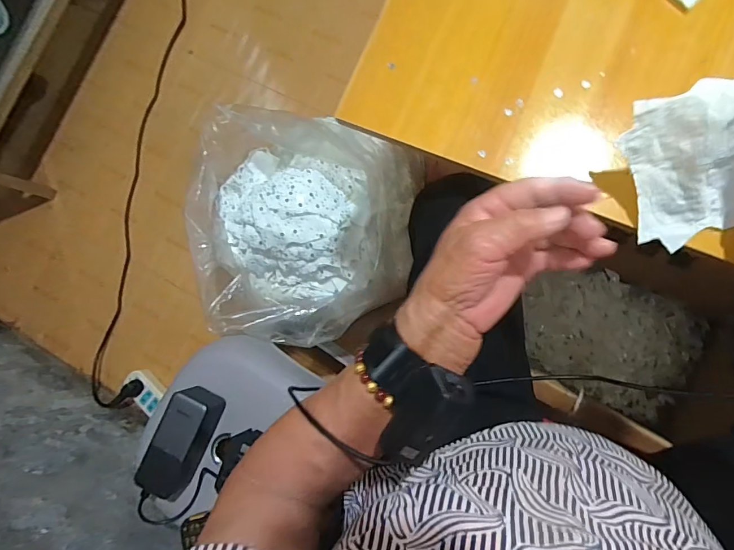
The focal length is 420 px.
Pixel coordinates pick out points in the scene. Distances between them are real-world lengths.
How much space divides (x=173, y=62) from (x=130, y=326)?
1.969 feet

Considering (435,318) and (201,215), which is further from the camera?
(201,215)

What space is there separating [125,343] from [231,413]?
473 millimetres

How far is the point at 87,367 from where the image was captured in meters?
0.995

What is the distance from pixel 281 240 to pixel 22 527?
500 mm

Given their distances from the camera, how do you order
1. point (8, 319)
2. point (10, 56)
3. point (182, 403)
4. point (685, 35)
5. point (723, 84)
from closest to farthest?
point (723, 84), point (685, 35), point (182, 403), point (10, 56), point (8, 319)

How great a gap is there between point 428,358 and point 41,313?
103.5 cm

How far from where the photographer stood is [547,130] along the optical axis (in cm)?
34.5

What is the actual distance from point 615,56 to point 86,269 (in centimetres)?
109.6

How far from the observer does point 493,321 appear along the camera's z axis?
11.18 inches

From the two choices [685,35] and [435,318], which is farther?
[685,35]

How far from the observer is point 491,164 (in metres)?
0.354

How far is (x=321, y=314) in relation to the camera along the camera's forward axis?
65.7 centimetres

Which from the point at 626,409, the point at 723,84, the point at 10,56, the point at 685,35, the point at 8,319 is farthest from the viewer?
the point at 8,319

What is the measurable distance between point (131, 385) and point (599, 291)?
3.044ft

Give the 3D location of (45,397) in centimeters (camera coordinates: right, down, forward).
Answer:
(-60.4, 23.4, 86.3)

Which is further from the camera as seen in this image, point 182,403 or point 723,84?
point 182,403

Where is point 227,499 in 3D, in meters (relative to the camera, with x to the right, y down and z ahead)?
(-0.096, 0.160, 0.307)

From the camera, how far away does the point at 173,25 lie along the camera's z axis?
99.4 centimetres

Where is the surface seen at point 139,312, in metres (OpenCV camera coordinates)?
(-0.491, 0.083, 0.972)

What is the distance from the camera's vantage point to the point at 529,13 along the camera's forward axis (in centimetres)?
35.5

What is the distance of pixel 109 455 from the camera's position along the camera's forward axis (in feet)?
2.500

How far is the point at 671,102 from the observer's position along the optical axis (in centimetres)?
26.2
